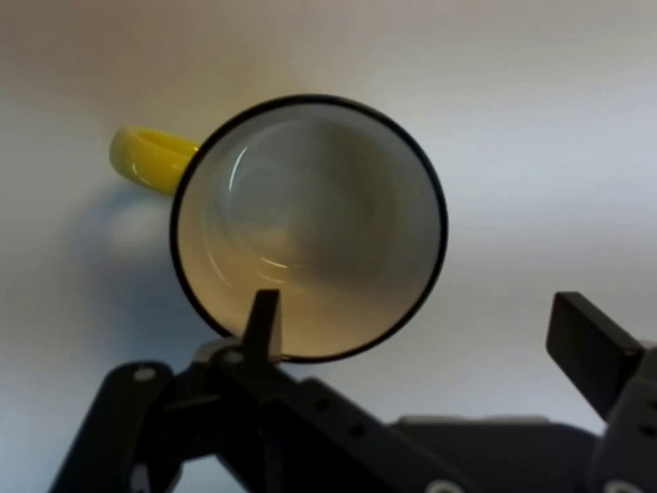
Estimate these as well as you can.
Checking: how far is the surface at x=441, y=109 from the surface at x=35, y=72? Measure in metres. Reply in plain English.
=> ~0.193 m
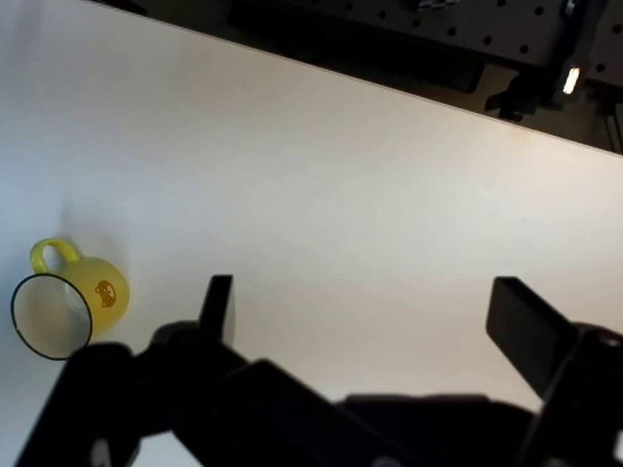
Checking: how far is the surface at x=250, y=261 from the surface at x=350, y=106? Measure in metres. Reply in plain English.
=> ~0.196 m
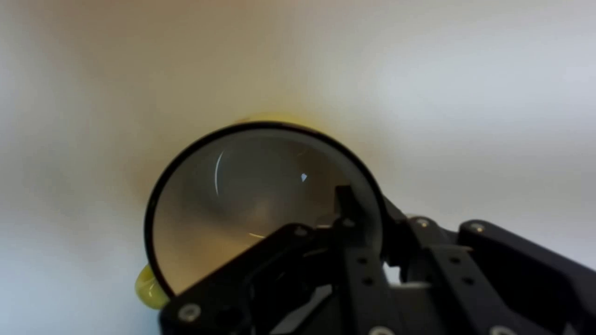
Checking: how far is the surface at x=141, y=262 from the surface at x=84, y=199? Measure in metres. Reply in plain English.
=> ~0.057 m
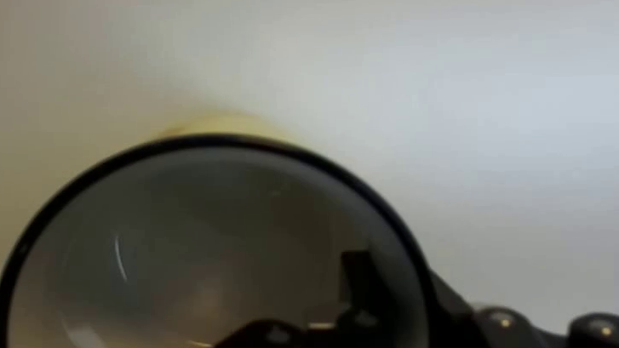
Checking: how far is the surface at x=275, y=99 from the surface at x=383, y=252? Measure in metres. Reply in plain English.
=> ~0.087 m
